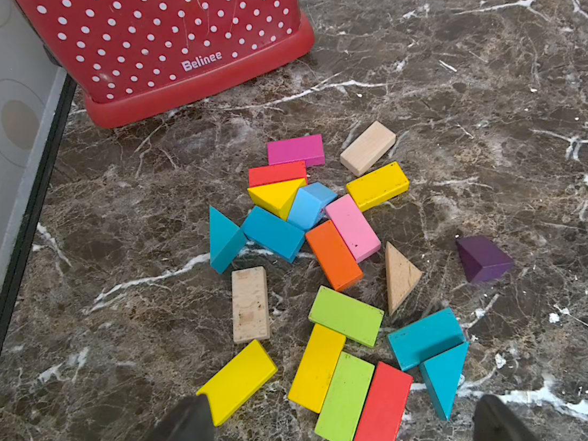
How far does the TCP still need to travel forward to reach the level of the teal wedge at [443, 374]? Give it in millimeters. ~131 mm
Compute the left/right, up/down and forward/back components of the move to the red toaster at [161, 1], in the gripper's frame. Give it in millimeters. left 164 mm, then up 100 mm, then forward 321 mm
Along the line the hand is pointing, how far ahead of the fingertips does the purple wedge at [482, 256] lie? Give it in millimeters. ~201 mm
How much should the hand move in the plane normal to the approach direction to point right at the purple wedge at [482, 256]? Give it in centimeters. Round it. right 13 cm, then down 9 cm
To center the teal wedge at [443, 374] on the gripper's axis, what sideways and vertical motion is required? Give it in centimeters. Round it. right 8 cm, then down 14 cm
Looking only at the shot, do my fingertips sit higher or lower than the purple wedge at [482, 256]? lower
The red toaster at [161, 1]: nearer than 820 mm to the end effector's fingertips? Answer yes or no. yes
